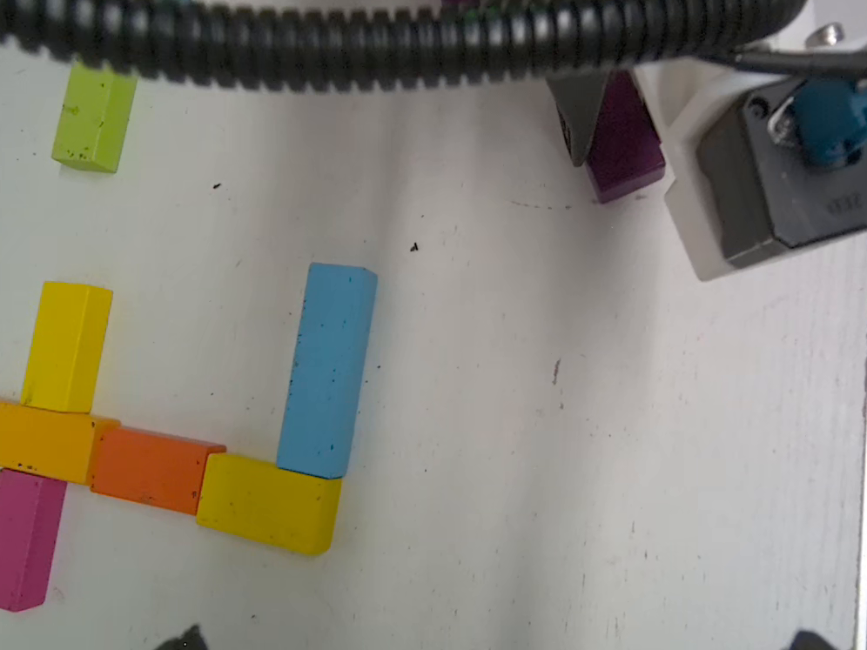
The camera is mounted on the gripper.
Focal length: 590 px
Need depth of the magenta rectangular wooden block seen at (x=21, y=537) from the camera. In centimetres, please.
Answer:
Estimated at 28.3 centimetres.
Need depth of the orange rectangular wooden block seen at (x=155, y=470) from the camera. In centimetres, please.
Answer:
Estimated at 27.0 centimetres.
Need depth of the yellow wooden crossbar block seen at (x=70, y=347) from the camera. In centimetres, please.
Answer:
Estimated at 29.1 centimetres.
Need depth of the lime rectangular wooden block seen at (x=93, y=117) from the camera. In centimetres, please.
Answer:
Estimated at 30.7 centimetres.
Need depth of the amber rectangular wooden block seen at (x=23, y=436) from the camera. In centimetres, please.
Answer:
Estimated at 28.9 centimetres.
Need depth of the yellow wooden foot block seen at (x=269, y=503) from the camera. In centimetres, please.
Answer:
Estimated at 25.4 centimetres.
